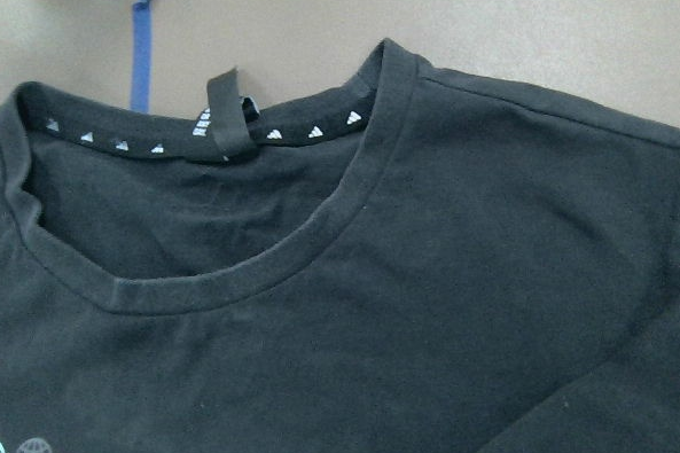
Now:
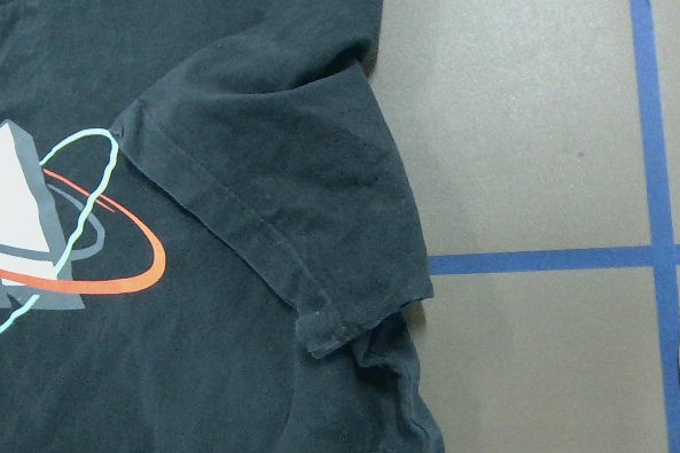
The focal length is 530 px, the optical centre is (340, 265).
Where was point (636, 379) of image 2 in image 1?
out of view
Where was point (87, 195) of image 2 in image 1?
out of view
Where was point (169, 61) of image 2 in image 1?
[471, 414]
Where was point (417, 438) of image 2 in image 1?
out of view
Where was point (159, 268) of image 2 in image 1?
out of view
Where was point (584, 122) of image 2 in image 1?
out of view
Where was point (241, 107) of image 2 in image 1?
out of view
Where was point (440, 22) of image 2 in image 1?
out of view
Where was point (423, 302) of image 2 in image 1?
out of view
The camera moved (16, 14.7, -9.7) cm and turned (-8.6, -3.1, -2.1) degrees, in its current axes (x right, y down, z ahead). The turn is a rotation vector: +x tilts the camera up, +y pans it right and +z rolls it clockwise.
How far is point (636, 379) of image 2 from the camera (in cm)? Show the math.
In image 1: out of view, so can't triangulate
Estimated depth ≈ 24.8 cm
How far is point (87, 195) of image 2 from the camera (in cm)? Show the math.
In image 1: out of view, so can't triangulate
Estimated depth ≈ 30.6 cm
